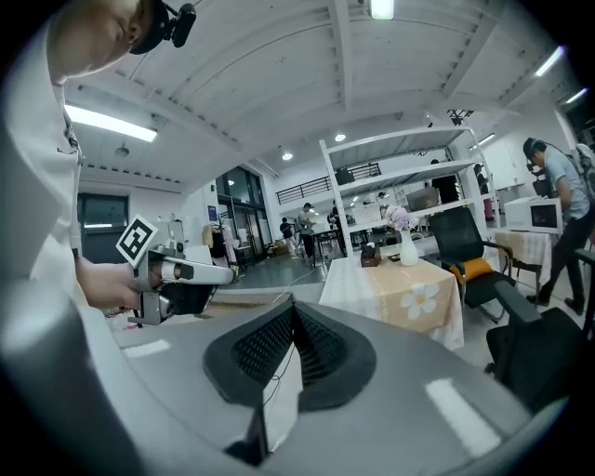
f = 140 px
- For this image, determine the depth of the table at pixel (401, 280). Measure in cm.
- 54.6 cm or so.
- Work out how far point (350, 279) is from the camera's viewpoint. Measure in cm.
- That's 75.0 cm.
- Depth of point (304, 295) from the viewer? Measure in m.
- It's 2.113 m away.
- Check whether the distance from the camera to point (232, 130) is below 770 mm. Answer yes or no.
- No
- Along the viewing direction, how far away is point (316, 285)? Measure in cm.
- Its depth is about 202.6 cm.
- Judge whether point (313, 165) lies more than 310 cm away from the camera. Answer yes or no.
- Yes
